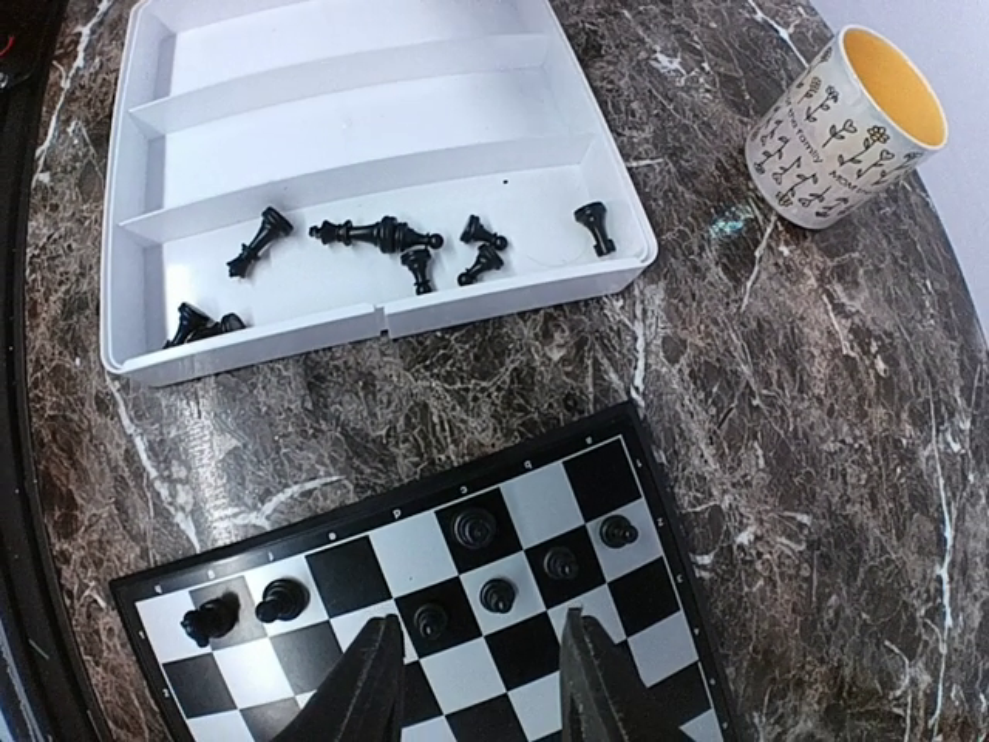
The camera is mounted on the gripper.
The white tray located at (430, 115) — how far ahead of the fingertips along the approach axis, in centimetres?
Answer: About 26.4 cm along the axis.
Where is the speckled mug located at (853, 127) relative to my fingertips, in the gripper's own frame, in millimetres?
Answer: Go 197 mm right, 113 mm up and 186 mm forward.
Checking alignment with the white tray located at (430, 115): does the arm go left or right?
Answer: Left.
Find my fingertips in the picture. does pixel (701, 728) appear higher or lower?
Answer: In the picture, pixel (701, 728) appears lower than the fingertips.
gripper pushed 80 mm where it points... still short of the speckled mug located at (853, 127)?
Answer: yes
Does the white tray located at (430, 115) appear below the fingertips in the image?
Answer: No.
